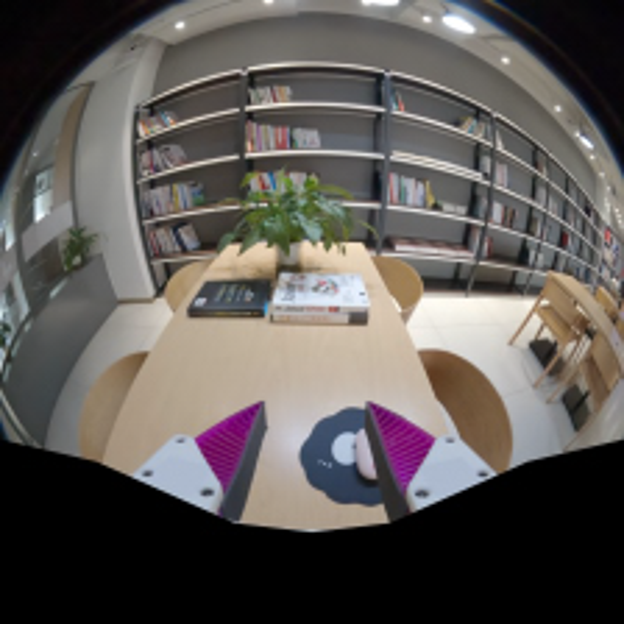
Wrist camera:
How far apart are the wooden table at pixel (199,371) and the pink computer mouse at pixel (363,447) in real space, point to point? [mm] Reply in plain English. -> It's about 391 mm.
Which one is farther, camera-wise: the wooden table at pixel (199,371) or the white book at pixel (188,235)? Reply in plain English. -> My answer is the white book.
